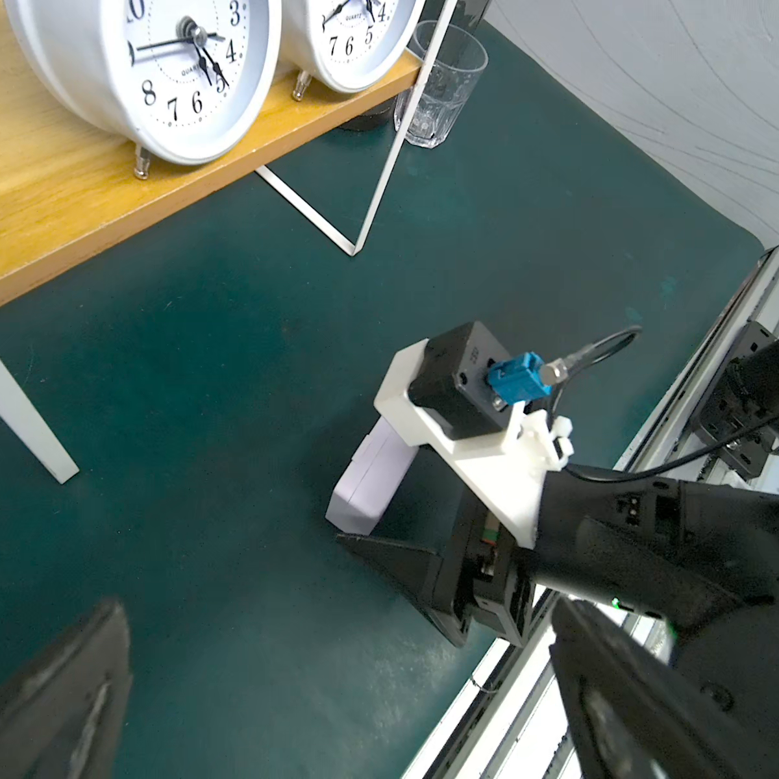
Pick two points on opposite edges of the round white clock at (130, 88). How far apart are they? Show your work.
Actual span ≈ 7.8 cm
Opposite edges: (48, 88), (268, 88)
Span in pixels = 268 - 48 = 220 px
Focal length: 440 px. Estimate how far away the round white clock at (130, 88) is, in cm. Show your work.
Distance = focal length × actual span / span in pixels = 440 × 7.8 / 220 = 15.6 cm
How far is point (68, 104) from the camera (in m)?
0.155
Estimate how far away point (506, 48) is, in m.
0.662
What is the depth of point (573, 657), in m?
0.089
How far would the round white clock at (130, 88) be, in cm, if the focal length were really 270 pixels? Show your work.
Distance = focal length × actual span / span in pixels = 270 × 7.8 / 220 = 9.6 cm
